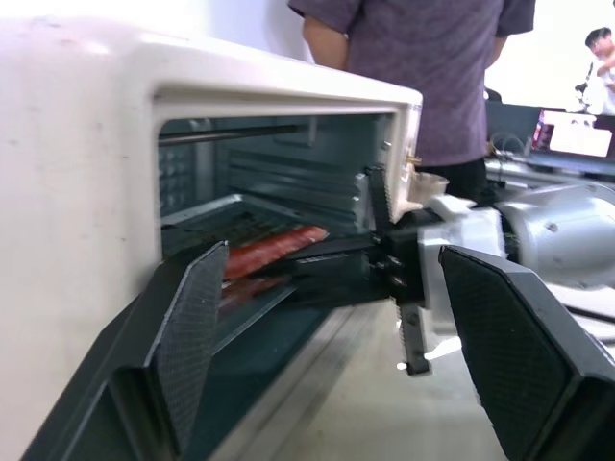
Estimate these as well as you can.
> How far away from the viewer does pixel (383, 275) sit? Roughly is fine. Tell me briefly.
The range from the camera to pixel (383, 275) is 224 millimeters.
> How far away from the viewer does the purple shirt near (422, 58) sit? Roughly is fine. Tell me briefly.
The range from the camera to the purple shirt near (422, 58) is 866 millimeters.
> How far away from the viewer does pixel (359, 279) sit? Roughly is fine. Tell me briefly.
The range from the camera to pixel (359, 279) is 233 millimeters.
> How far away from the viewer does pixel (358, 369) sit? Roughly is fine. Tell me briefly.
The range from the camera to pixel (358, 369) is 286 millimeters.
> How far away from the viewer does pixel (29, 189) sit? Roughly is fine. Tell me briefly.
The range from the camera to pixel (29, 189) is 90 millimeters.
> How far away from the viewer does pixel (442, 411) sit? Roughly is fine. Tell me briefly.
The range from the camera to pixel (442, 411) is 256 millimeters.
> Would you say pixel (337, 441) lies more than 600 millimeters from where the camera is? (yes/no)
no
